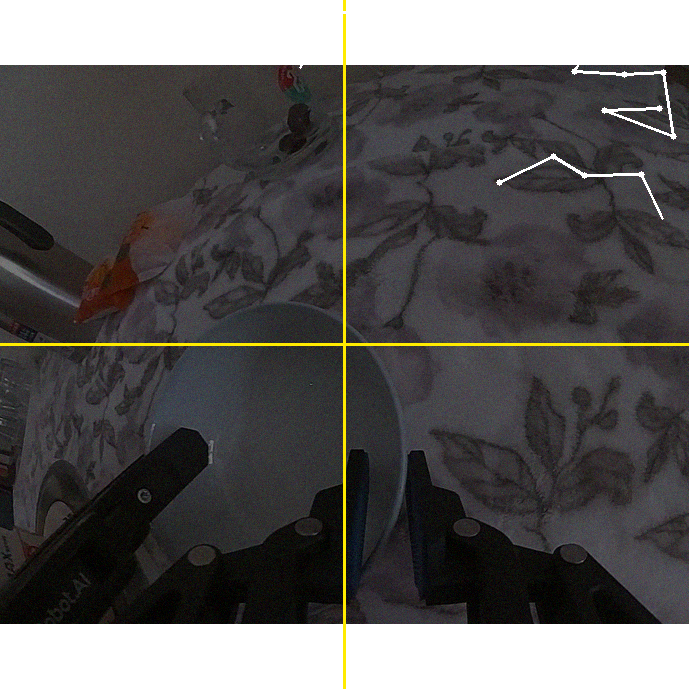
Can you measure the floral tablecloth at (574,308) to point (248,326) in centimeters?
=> Around 13.5 centimeters.
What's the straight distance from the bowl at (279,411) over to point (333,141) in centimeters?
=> Around 22.1 centimeters.
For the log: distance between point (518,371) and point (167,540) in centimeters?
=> Around 15.8 centimeters.
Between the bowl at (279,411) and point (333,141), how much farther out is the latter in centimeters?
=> Around 10.5 centimeters.
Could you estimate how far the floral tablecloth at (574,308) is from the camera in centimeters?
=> Around 12.2 centimeters.
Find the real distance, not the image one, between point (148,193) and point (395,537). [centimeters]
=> Around 47.9 centimeters.
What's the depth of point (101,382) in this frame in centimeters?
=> Around 30.0 centimeters.
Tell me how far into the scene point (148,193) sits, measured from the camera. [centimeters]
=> Around 38.5 centimeters.
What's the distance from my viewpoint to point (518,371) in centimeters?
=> Around 12.6 centimeters.
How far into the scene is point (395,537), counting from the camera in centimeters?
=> Around 12.2 centimeters.
